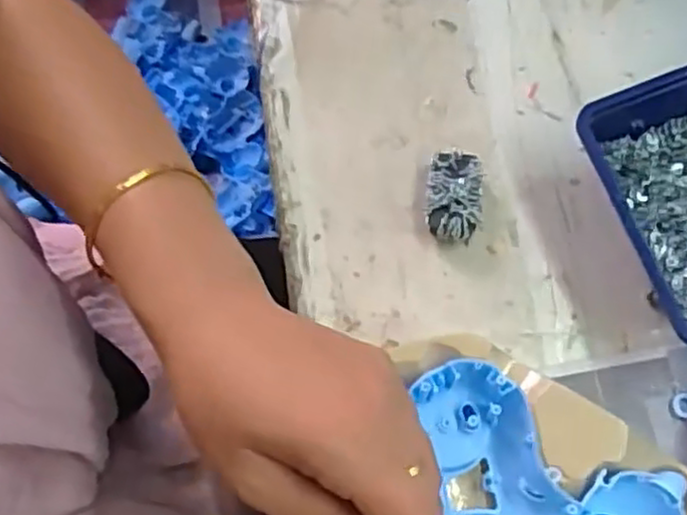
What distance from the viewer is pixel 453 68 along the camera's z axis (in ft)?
1.52

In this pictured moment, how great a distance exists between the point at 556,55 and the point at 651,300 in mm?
173

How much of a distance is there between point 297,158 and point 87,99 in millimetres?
140

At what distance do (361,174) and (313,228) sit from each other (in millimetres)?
46

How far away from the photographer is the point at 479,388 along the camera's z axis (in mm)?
342

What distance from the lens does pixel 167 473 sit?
16.66 inches

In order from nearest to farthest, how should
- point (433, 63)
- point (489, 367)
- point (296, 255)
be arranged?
point (489, 367) < point (296, 255) < point (433, 63)

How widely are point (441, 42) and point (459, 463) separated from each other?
27.4 centimetres

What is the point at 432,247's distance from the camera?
1.367ft

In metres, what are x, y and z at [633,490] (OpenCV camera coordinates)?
(0.137, 0.111, 0.323)

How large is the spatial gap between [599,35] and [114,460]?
0.40m

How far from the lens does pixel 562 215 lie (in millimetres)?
420

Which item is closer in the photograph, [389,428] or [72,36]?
[389,428]

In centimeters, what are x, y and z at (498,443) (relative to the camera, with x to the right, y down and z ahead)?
(7.6, 9.1, 34.0)

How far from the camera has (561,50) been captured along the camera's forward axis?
46.0 centimetres

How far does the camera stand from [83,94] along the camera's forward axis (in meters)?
0.34

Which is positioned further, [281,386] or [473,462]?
[473,462]

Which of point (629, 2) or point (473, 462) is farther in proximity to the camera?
point (629, 2)

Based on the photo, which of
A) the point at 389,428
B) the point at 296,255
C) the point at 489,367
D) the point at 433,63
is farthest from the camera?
the point at 433,63

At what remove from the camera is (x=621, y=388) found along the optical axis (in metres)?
0.38

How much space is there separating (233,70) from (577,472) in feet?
3.49

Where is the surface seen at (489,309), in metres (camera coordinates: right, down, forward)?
(0.083, 0.030, 0.399)

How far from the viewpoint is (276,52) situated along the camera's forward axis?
47.9 centimetres
